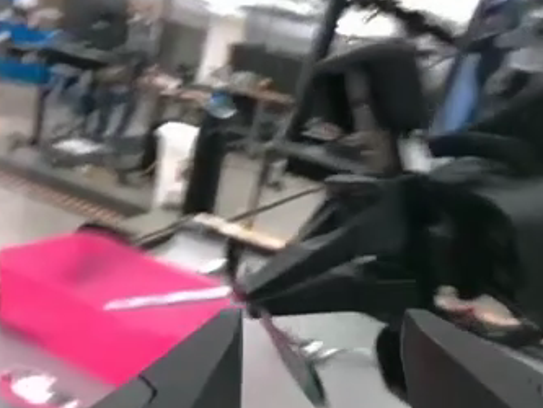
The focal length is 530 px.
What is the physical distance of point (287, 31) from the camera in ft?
16.269

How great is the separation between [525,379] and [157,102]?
517.0 cm

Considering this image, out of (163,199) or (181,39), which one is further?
(181,39)

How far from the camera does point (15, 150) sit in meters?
4.691

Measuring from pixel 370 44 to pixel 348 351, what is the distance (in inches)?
16.67

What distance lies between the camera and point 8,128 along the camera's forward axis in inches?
201.69

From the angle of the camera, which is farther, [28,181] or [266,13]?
[266,13]

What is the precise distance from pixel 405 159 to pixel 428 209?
0.026 meters

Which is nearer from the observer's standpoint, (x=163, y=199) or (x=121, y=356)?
(x=121, y=356)

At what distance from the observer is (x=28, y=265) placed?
48.2cm

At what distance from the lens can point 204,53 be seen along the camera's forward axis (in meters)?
4.994

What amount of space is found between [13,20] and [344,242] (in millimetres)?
5582

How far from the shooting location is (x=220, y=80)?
198.21 inches

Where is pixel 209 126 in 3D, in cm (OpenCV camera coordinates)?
(-24.0, -29.8, 207.9)

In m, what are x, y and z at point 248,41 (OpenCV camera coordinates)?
(-0.210, -1.491, 4.981)

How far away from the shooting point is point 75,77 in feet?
15.933

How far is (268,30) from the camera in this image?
4.964m

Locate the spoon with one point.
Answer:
(292, 359)
